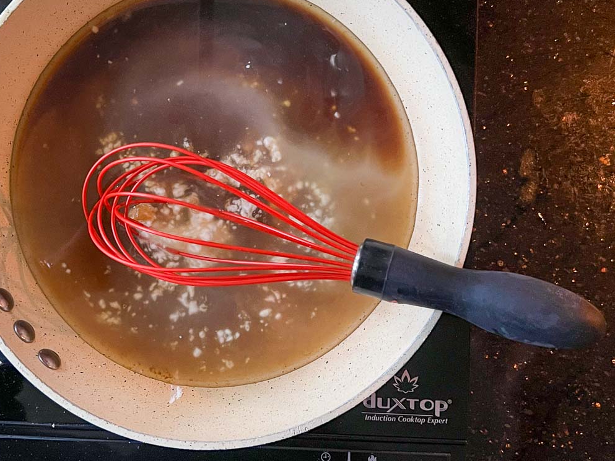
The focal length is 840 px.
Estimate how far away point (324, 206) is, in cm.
46.3
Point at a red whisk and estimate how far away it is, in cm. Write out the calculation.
Position in the image: (308, 254)
Edges: (85, 191), (601, 328)
Apparent span = √((601 - 85)² + (328 - 191)²) = 534 px
Real span ≈ 27.5 cm
Distance = focal length · real span / apparent span = 840 · 27.5 / 534 = 43.3 cm
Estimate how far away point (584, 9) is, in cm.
46.8
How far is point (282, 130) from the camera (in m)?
0.463
